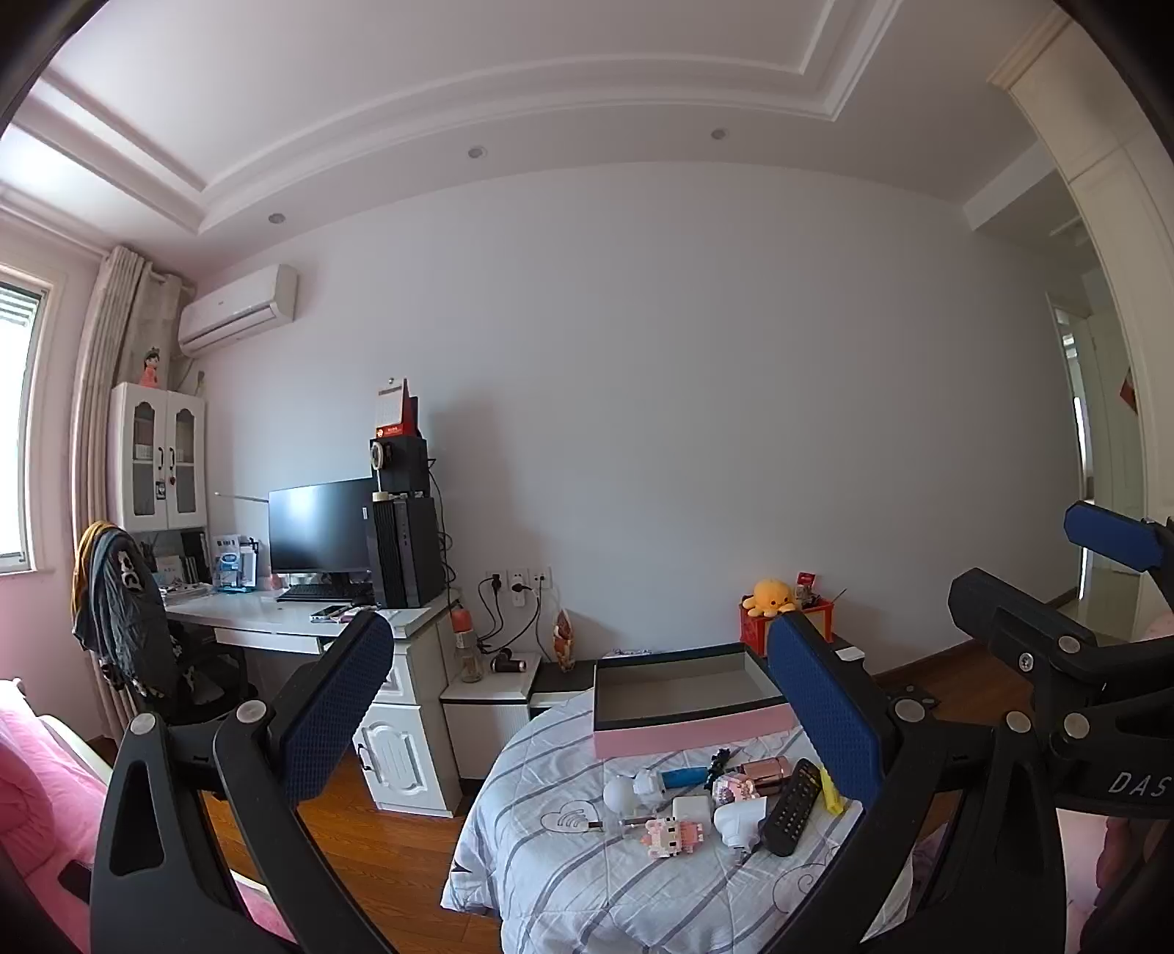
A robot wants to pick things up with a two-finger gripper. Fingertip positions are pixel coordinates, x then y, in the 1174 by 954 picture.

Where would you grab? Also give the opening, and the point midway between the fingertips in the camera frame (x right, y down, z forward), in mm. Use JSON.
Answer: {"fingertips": [[598, 795], [671, 795]], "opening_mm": 82, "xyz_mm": [66, 351, 416]}

